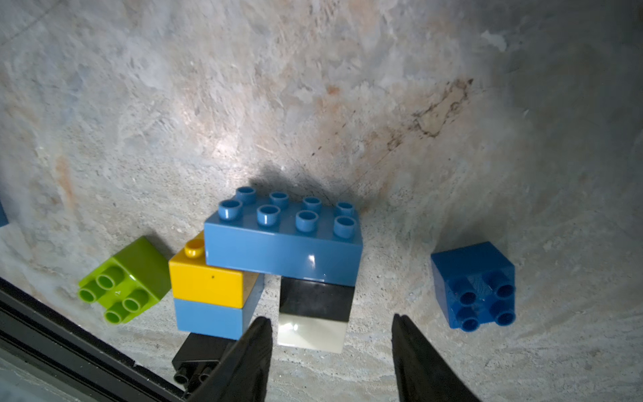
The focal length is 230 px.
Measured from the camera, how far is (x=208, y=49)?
92 millimetres

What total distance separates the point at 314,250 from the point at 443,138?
7.4 cm

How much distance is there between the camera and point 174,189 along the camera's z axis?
116 millimetres

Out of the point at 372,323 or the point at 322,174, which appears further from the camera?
the point at 372,323

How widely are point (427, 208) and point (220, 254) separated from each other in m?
0.101

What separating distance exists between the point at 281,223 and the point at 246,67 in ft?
0.205

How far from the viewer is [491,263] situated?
0.360 feet

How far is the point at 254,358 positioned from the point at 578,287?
183 millimetres

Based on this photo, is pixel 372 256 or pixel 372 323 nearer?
pixel 372 256

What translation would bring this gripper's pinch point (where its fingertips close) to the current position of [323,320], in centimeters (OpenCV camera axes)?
(-0.3, 0.2, 1.0)

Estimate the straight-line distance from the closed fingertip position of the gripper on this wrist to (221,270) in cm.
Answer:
5.3

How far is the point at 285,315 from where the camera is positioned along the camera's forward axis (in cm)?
10.5

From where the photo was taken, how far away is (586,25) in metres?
0.086

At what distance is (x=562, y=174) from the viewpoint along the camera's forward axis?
0.355 feet

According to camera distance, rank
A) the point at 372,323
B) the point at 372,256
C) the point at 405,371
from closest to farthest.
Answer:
the point at 405,371
the point at 372,256
the point at 372,323

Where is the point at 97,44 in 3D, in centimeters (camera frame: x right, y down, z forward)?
(-9.4, -5.9, 9.2)

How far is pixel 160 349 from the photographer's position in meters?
0.163

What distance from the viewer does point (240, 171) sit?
0.365 ft

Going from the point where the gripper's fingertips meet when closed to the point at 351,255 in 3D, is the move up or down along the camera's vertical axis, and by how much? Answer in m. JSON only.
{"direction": "up", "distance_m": 0.029}

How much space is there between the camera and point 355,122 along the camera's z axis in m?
0.101

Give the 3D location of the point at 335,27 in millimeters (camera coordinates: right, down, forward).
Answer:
(3, -62, 88)

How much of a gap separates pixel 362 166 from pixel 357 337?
0.368 ft

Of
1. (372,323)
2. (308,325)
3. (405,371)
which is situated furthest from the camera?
(372,323)

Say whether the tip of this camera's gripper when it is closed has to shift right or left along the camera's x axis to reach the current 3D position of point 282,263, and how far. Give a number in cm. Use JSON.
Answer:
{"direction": "left", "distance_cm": 2.0}

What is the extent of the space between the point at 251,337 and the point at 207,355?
0.086 metres

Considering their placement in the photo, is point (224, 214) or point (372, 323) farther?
point (372, 323)

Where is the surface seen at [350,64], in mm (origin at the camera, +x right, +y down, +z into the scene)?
(9, -51, 93)
